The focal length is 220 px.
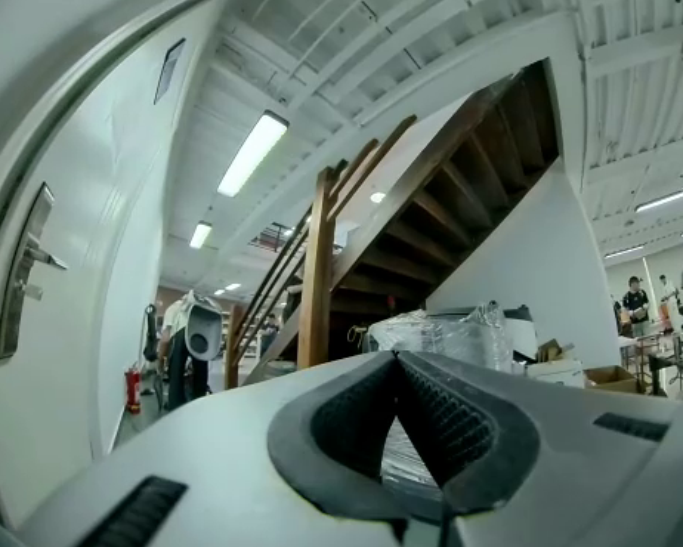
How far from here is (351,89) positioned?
136.5 cm

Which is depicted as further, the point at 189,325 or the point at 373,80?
the point at 189,325

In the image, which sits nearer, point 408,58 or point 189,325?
point 408,58

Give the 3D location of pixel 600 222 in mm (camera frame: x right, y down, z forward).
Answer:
(5714, -1008, 2885)

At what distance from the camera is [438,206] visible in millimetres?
1829

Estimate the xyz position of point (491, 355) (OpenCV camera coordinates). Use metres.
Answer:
(0.770, 0.462, 1.001)

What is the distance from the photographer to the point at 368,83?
155.7 centimetres

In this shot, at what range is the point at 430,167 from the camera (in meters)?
1.42

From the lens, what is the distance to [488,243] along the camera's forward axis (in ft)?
7.65

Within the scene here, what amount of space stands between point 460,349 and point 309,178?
235.3 centimetres

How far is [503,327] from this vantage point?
1.07 metres

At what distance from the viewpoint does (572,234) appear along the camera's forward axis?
165.9 centimetres

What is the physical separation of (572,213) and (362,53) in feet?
8.92

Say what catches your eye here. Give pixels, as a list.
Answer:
- brown cardboard box [609, 377]

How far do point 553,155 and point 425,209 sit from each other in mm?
2078

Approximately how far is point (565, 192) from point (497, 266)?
1277 millimetres

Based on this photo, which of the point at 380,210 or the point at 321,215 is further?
the point at 321,215

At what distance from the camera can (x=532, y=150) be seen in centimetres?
160.6
